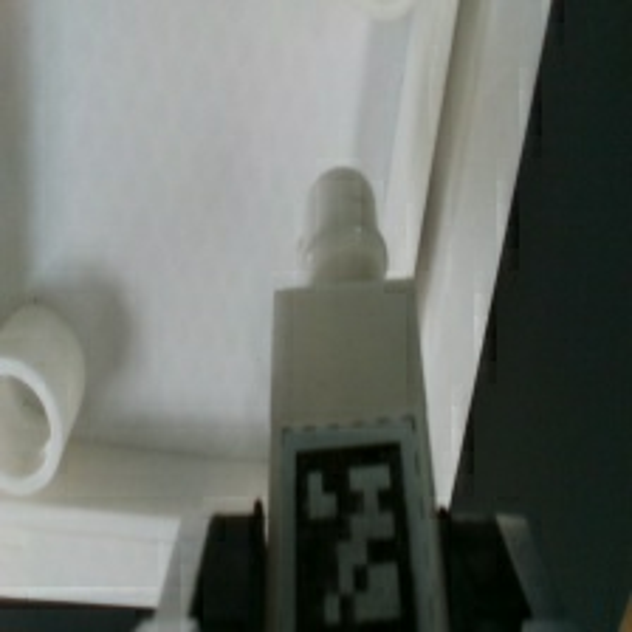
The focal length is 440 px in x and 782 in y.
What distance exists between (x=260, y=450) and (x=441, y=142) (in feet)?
0.350

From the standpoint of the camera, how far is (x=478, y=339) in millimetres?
172

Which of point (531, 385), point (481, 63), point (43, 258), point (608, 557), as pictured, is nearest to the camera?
point (481, 63)

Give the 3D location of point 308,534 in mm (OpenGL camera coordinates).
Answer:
(-2, -21, -76)

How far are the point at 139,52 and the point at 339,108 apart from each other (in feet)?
0.239

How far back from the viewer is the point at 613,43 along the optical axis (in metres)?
0.179

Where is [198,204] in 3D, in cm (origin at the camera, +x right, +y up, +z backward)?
(-4.7, 2.3, -17.3)

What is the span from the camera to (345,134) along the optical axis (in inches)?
6.84

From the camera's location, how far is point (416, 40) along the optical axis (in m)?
0.168

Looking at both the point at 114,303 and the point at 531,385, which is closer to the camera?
the point at 114,303

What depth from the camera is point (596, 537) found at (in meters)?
0.247

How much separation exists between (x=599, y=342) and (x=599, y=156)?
0.054 meters

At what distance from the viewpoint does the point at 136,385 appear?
187mm

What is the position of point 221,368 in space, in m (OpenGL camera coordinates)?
(-0.042, -0.014, -0.190)

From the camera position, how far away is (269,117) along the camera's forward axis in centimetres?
16.9

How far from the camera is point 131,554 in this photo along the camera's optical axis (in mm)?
176

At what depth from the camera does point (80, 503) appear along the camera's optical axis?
0.566 ft

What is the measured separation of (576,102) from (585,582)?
0.160 metres

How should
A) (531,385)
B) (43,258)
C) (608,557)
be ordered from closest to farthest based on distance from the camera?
(43,258) → (531,385) → (608,557)

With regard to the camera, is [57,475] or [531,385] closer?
[57,475]

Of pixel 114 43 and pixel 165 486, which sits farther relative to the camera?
pixel 165 486

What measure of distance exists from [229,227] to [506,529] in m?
0.127

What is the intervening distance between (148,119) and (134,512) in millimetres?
84
